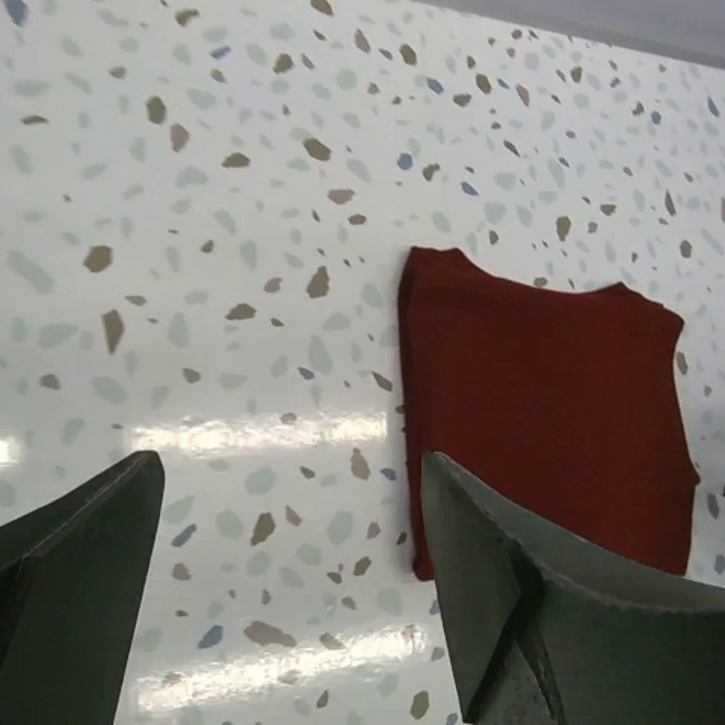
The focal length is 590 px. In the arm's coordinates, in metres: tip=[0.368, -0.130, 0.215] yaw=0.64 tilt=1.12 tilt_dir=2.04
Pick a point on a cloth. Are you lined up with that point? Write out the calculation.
Cloth: pixel (542, 388)
Going straight down, the gripper lands at: (187, 494)
Offset right in the image ≈ 0.252 m
Offset up in the image ≈ 0.078 m
Image right, in the arm's axes = (cos(yaw), sin(yaw)) = (cos(0.64), sin(0.64)) = (0.802, 0.597)
Image up, in the arm's axes = (-sin(yaw), cos(yaw)) = (-0.597, 0.802)
Move = offset right * image right + offset up * image up = 0.252 * (0.802, 0.597) + 0.078 * (-0.597, 0.802) = (0.156, 0.213) m
Goal = tip + move = (0.368, -0.130) + (0.156, 0.213) = (0.524, 0.083) m
Distance to move = sqrt(0.156^2 + 0.213^2) = 0.264 m
Lined up (within 0.02 m)? 0.264 >= 0.02, so no
